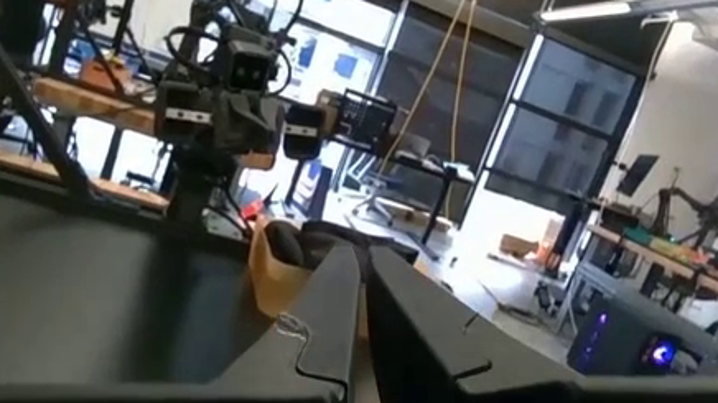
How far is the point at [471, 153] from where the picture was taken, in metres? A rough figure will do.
Approximately 5.1 m
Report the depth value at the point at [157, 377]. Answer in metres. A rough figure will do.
Approximately 0.4 m
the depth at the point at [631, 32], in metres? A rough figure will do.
Approximately 5.0 m
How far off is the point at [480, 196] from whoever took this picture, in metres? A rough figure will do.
Approximately 5.2 m
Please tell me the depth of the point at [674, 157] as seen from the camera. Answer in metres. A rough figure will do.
Approximately 4.8 m
